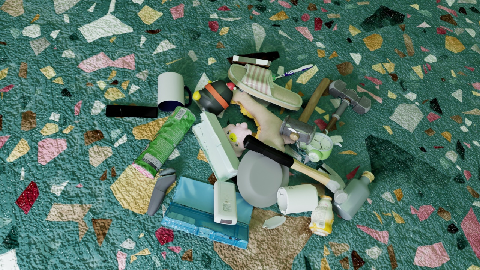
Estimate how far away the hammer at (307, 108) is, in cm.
107.9
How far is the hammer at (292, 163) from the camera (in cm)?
97.0
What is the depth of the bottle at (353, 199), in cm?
102.9
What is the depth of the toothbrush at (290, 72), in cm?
117.9
